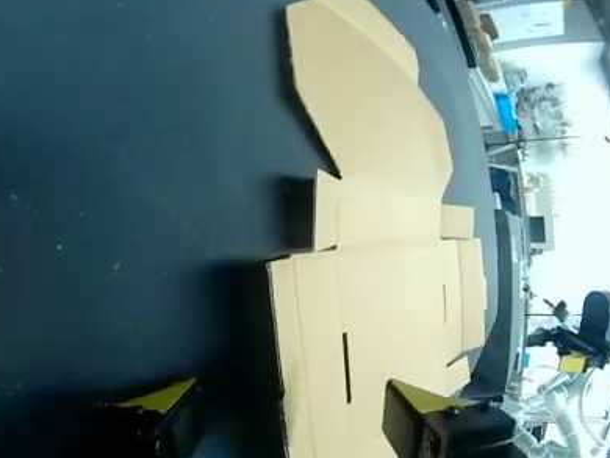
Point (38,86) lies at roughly 7.2 cm from the camera.
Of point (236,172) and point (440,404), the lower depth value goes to point (440,404).
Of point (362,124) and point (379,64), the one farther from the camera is point (379,64).
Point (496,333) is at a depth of 107.0 cm.
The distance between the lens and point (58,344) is 7.2 cm.
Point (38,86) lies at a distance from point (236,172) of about 8.6 cm.
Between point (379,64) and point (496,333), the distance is 118.1 cm.
